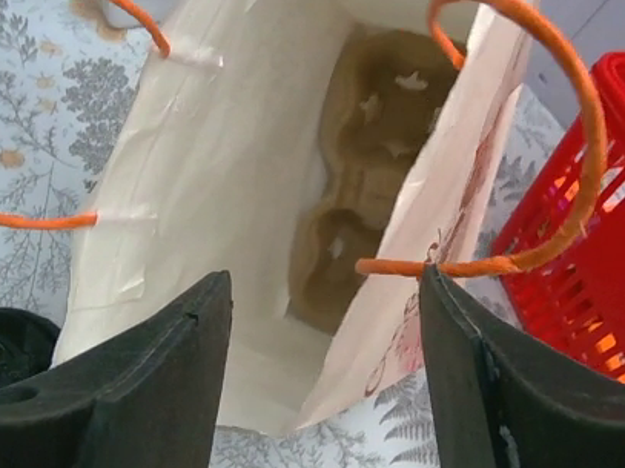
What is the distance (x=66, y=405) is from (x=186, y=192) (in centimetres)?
20.8

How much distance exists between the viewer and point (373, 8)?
27.4cm

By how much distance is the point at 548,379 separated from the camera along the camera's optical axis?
81 mm

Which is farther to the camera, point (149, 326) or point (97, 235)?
point (97, 235)

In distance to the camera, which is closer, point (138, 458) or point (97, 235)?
point (138, 458)

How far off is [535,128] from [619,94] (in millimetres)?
341

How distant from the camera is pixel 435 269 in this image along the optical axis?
0.143m

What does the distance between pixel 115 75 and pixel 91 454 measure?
588 mm

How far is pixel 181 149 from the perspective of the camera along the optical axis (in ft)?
0.853

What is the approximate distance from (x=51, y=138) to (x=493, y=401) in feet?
1.768

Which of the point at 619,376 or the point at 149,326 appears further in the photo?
the point at 619,376

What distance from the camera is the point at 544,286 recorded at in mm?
520

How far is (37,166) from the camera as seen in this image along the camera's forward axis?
52.6cm

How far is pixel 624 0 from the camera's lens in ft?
2.163

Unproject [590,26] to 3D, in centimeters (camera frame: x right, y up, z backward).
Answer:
(33.4, 24.9, -70.0)

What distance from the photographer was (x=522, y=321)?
0.564 m

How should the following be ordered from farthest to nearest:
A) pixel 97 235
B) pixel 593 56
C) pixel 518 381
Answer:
pixel 593 56 → pixel 97 235 → pixel 518 381

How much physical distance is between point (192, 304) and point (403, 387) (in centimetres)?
42.0

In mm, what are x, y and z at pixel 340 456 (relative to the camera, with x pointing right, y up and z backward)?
(21, -170, -469)

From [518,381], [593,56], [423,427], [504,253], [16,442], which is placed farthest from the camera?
[593,56]

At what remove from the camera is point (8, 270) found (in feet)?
1.558

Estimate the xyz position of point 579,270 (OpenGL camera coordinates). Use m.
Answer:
(0.213, -0.029, -0.474)

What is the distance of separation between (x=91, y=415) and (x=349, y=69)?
10.56 inches
